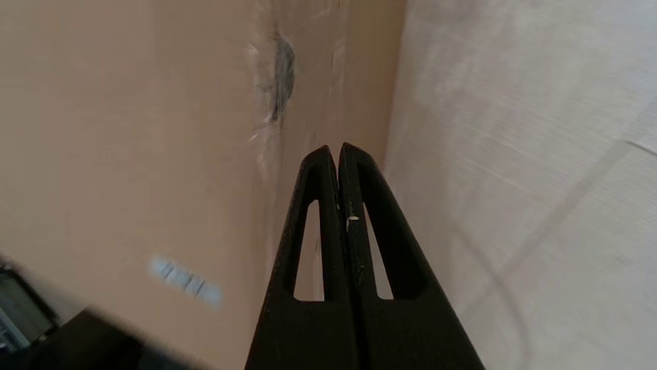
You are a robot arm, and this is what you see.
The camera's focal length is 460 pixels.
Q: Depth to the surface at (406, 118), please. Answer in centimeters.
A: 28.1 centimeters
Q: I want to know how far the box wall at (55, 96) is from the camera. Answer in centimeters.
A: 18.3 centimeters
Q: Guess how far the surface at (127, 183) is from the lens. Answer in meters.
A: 0.192 meters
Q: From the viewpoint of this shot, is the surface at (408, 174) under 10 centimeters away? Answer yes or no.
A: No
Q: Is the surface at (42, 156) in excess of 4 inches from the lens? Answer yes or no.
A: Yes
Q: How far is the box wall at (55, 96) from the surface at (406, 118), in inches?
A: 7.4 inches
